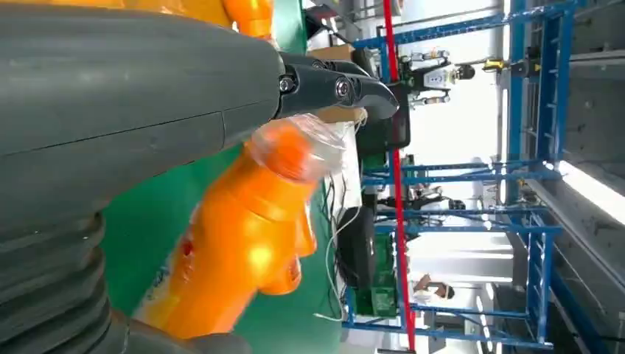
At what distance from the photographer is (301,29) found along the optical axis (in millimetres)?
872

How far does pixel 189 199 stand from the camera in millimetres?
424

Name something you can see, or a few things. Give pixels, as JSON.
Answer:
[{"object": "bottle", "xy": [244, 244]}]

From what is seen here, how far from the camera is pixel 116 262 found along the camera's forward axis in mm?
315
